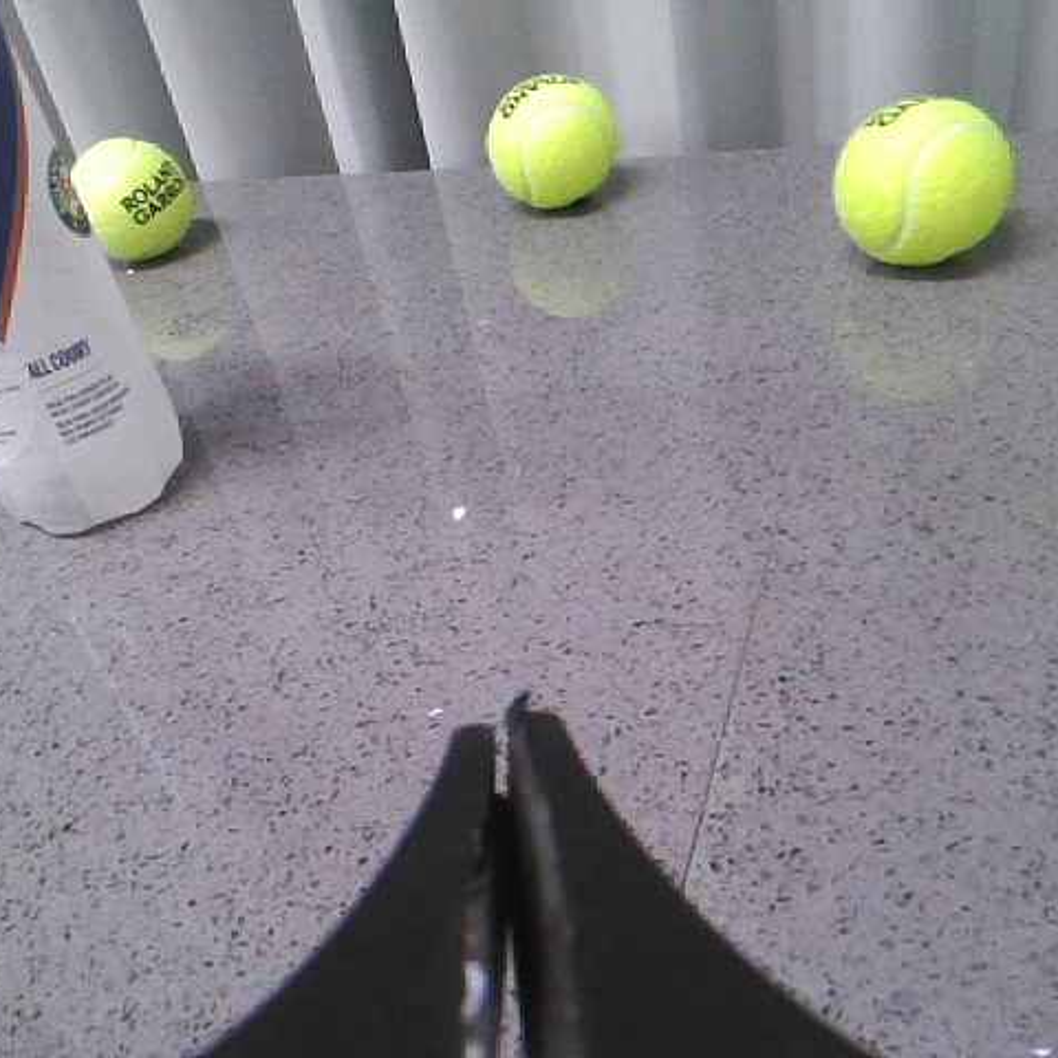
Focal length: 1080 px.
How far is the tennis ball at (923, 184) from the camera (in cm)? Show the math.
Real size ≈ 6.3 cm
Edges: (923, 98), (923, 263)
Apparent size = 263 - 98 = 165 px
Distance from the camera = focal length * real size / apparent size = 1080 * 6.3 / 165 = 41.2 cm
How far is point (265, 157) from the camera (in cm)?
74.6
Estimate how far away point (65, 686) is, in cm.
34.5
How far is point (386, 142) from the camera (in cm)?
71.0
